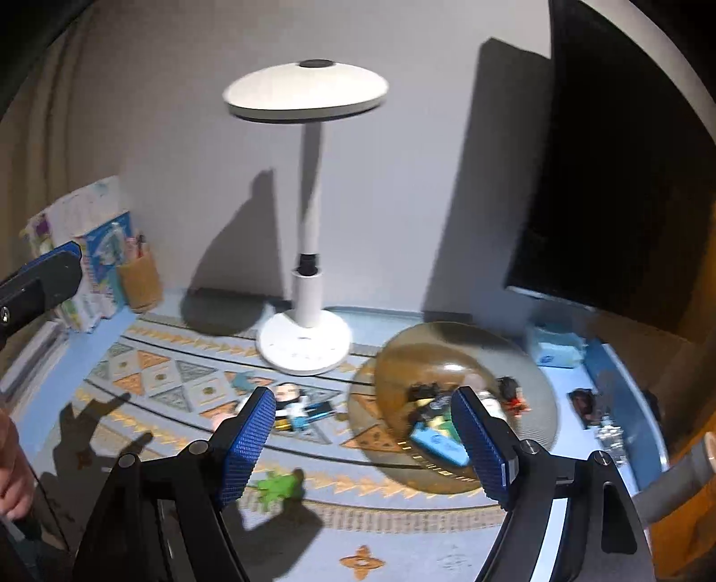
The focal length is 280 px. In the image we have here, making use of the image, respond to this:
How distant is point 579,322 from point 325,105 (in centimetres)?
66.0

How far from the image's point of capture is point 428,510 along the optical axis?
0.253 meters

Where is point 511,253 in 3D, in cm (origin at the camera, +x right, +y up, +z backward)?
(27.2, 11.5, -43.5)

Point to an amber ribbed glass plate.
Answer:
(448, 340)

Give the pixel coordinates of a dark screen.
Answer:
[627, 179]

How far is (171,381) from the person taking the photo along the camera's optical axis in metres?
0.351

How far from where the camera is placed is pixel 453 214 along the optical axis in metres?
0.412

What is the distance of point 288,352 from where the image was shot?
41.9 cm

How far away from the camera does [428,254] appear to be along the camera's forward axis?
458 millimetres

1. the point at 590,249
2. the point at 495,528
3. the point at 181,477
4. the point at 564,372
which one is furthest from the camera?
the point at 564,372

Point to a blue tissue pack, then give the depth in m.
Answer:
(555, 349), 0.446 m

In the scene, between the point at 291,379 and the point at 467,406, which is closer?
the point at 467,406

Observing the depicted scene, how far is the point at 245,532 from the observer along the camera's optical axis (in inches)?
8.16

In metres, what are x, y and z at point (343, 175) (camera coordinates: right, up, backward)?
(-0.027, 0.222, -0.391)

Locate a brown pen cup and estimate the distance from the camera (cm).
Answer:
[139,282], 43.6 cm

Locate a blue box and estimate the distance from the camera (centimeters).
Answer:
(439, 446), 30.0 centimeters

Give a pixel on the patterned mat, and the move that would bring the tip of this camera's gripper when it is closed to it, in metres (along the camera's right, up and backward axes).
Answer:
[170,372], offset (-0.309, -0.052, -0.236)

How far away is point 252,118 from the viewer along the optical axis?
16.6cm

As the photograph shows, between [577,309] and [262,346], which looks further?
[577,309]

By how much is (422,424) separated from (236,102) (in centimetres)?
40.1

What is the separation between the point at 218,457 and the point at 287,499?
246 mm

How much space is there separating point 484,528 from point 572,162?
0.473 m

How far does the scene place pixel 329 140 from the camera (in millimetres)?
359
